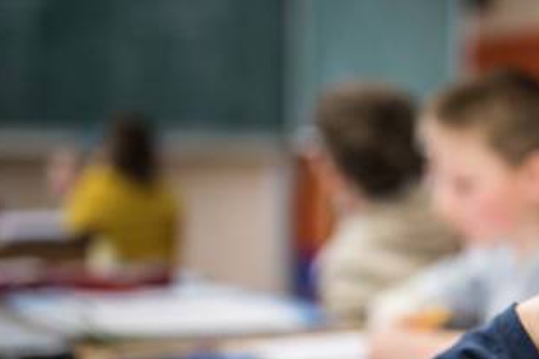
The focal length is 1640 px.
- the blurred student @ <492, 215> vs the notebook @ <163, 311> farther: notebook
